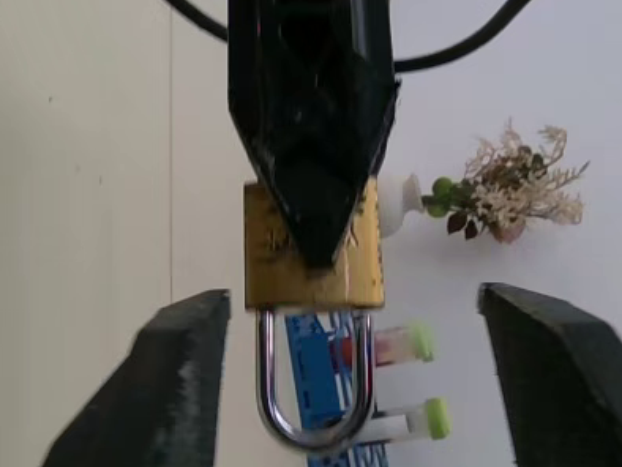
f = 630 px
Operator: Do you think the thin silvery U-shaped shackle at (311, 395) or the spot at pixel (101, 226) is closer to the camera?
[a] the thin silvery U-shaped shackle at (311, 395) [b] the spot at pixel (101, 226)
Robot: b
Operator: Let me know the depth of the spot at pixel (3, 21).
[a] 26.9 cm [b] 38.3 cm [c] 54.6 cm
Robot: a
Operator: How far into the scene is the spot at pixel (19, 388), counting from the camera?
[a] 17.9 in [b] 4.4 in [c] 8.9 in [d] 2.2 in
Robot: c
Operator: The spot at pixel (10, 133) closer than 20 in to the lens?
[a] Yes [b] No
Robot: a
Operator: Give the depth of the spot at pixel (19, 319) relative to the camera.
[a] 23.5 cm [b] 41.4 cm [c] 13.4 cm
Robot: a
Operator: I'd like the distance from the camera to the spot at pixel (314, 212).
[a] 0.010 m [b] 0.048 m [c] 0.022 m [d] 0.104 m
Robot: d
